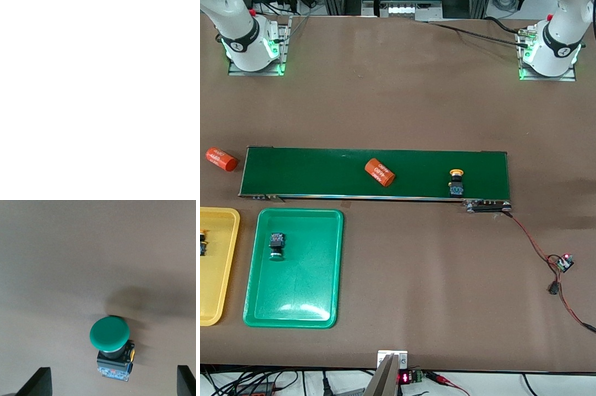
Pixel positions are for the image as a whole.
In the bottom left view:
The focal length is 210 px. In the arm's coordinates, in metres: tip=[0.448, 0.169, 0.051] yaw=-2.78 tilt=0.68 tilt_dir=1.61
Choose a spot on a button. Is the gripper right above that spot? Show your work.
Button: pixel (110, 340)
Spot straight below the gripper: (133, 313)
Error right in the image ≈ -0.016 m
Error up in the image ≈ -0.011 m
Image right, in the arm's axes = (cos(yaw), sin(yaw)) = (cos(-2.78), sin(-2.78)) = (-0.935, -0.354)
Image up, in the arm's axes = (-sin(yaw), cos(yaw)) = (0.354, -0.935)
Move = error right × image right + error up × image up = -0.016 × (-0.935, -0.354) + (-0.011) × (0.354, -0.935) = (0.011, 0.016) m
New position = tip + move = (0.448, 0.169) + (0.011, 0.016) = (0.459, 0.185) m
Distance to move = √(0.011² + 0.016²) = 0.019 m
Lined up (within 0.02 m)? 0.019 < 0.02, so yes
